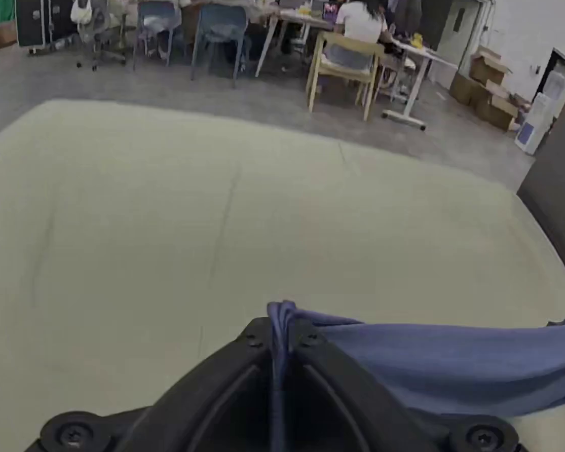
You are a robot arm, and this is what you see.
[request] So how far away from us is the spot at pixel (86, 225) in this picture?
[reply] 48.1 centimeters, roughly.
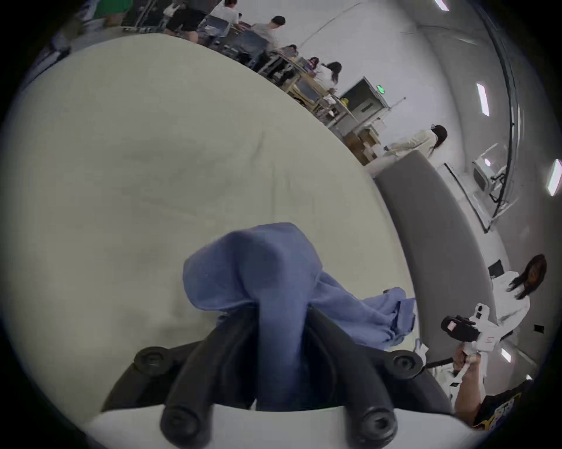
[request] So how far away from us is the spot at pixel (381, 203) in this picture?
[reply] 96.8 centimeters, roughly.
